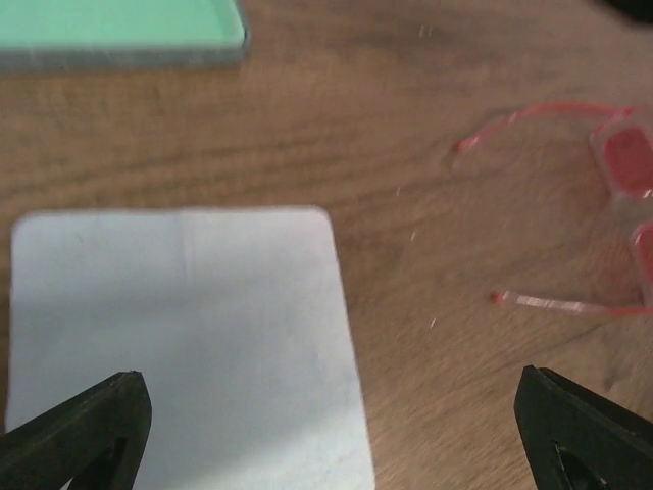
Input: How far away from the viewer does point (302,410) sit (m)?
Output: 0.175
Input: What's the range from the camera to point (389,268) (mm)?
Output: 214
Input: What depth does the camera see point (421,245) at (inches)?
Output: 8.9
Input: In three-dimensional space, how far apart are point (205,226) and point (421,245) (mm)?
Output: 118
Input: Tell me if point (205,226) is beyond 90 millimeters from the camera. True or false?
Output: True
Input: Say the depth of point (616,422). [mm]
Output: 64
